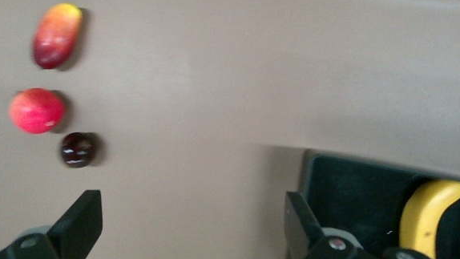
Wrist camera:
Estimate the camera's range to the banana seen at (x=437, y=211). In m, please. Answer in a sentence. In camera coordinates, the banana seen at (x=437, y=211) has a depth of 0.449 m.
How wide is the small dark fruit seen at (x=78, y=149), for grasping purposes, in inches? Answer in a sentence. The width across the small dark fruit seen at (x=78, y=149) works out to 2.2 in.
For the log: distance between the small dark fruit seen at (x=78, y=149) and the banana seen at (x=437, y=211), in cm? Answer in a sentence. In the real scene, the small dark fruit seen at (x=78, y=149) and the banana seen at (x=437, y=211) are separated by 55.7 cm, point to point.
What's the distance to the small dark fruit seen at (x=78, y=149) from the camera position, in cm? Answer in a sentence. The small dark fruit seen at (x=78, y=149) sits 50.9 cm from the camera.
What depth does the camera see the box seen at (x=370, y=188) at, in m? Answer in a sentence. Relative to the camera, the box seen at (x=370, y=188) sits at a depth of 0.491 m.
